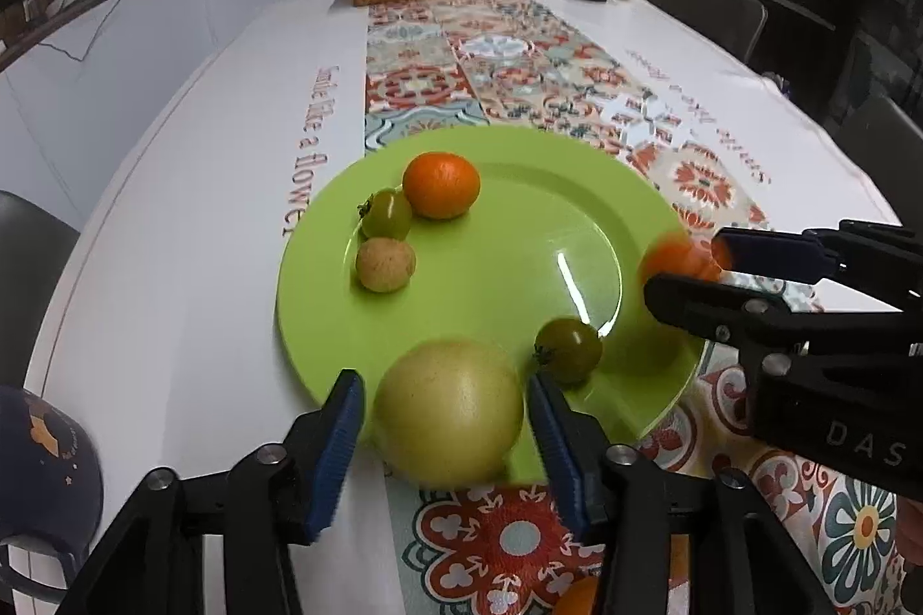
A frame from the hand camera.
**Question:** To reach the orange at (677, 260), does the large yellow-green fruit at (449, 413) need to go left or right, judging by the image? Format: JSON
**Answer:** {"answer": "right"}

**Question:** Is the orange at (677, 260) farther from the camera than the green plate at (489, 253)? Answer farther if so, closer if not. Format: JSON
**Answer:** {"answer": "closer"}

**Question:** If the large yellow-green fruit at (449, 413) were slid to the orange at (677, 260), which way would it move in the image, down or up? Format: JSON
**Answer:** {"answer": "up"}

